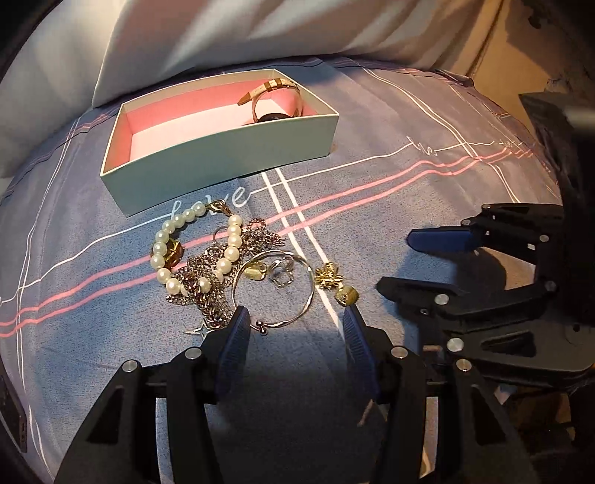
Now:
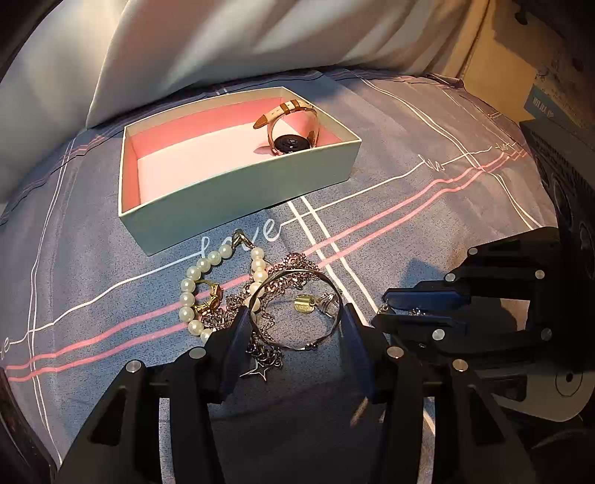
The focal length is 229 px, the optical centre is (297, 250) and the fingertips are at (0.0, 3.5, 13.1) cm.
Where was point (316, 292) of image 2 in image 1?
[271, 259]
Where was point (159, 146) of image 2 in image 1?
[153, 122]
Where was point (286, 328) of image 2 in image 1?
[239, 292]
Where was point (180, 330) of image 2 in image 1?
[141, 283]
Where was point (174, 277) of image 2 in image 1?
[144, 235]
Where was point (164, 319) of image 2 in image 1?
[129, 273]
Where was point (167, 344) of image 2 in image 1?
[127, 295]
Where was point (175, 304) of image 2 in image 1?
[140, 259]
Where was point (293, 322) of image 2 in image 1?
[245, 286]
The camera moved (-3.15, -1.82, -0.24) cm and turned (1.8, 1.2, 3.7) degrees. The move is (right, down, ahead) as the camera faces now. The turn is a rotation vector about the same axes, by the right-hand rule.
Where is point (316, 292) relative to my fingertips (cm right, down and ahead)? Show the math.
Match in image 1: (271, 259)
Lens distortion: small
With the camera's turn undone = (271, 259) rotated by (-1.8, -1.2, -3.7) degrees = (267, 268)
Disparity in x = 267 - 316 = -49 px
Pixels from centre = 267 - 297 = -30 px
Depth = (focal length * move right - pixels from centre * move ahead) / disparity = (229 * (-3.15) - (-30) * (-0.24)) / (-49) = (-721.35 - 7.2) / (-49) = -728.55 / (-49) = 14.9 cm
Right of the camera = (x - centre x) * depth / focal length = (316 - 297) * 14.9 / 229 = 1.2 cm
Down from the camera = (y - centre y) * depth / focal length = (292 - 250) * 14.9 / 229 = 2.7 cm
Offset = (right, down, depth) - fingertips = (1.2, 2.7, 14.9) - (0.0, 3.5, 13.1) = (1.2, -0.8, 1.8) cm
Would closing now pinch that exact spot? no
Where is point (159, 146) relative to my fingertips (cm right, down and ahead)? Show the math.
Match in image 1: (153, 122)
Lens distortion: too large to triangulate
Depth by eye ≈ 21.4 cm
Right of the camera ≈ -16.3 cm
Down from the camera ≈ -12.3 cm
Offset = (right, down, depth) - fingertips = (-16.3, -12.3, 21.4) - (0.0, 3.5, 13.1) = (-16.3, -15.8, 8.3) cm
Would closing now pinch that exact spot? no
